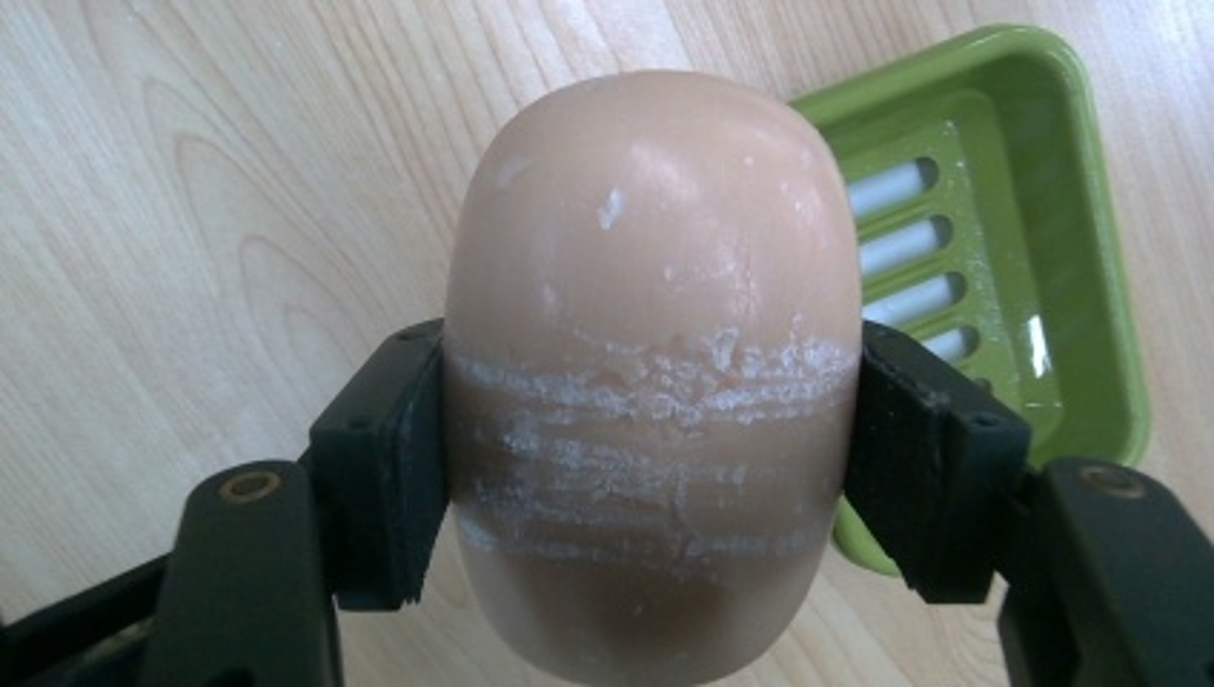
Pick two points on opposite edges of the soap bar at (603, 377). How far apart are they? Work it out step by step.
True size ≈ 5.5 cm
Edge pixels: (445, 377), (854, 377)
Size in pixels = 854 − 445 = 409 px
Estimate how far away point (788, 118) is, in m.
0.08
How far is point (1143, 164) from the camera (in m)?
0.19
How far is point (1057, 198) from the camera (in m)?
0.16
